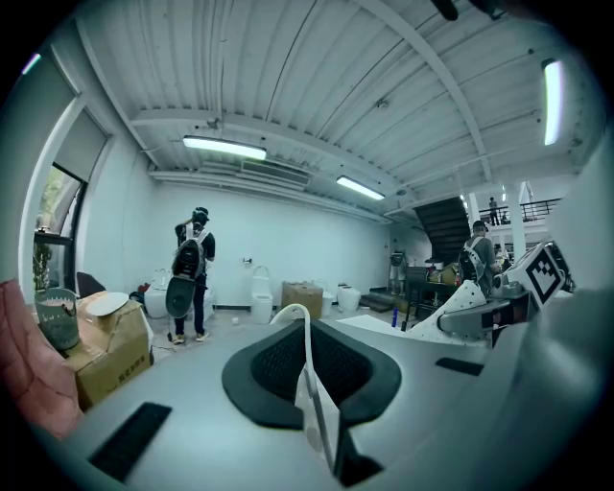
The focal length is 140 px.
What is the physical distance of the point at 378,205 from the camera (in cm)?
402.5

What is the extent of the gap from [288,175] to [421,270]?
148.50 inches

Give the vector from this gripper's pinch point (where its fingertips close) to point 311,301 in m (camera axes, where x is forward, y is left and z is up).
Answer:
(2.547, -0.081, -0.990)

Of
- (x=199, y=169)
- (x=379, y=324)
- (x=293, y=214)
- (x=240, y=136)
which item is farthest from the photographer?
(x=293, y=214)

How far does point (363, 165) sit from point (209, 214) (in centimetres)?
316.2

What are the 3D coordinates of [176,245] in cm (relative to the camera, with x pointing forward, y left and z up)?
(240.1, 268.7, 3.7)

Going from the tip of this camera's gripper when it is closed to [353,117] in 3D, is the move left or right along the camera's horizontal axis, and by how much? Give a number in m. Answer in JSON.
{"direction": "right", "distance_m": 0.602}

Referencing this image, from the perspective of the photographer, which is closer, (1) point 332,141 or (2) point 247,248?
(1) point 332,141

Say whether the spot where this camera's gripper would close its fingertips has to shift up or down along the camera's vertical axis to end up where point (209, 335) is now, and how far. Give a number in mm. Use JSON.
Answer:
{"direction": "down", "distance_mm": 1248}

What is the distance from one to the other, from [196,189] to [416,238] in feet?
26.54

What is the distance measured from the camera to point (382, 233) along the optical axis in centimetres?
489.8

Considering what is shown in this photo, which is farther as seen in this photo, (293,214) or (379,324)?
(293,214)

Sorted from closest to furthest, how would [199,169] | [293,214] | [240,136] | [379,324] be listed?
[379,324] < [240,136] < [199,169] < [293,214]

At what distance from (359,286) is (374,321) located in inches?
119.86

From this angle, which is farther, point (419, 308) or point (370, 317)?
point (419, 308)

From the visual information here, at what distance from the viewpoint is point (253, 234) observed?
3081 millimetres

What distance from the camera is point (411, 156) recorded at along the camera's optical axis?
1966 millimetres

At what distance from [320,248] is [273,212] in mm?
1500

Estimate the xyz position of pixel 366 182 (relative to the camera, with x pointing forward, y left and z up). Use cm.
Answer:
(297.1, -135.3, 144.3)

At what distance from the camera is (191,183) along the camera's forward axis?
2.48 meters

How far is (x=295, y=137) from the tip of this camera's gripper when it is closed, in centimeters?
228.3

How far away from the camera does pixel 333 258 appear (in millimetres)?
3913

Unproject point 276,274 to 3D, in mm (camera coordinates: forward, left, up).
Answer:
(3242, 680, -640)

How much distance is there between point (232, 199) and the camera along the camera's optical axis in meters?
2.92

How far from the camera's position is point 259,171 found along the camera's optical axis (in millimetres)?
2491

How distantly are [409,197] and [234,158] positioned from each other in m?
3.96

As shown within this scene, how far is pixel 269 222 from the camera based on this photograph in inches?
127.32
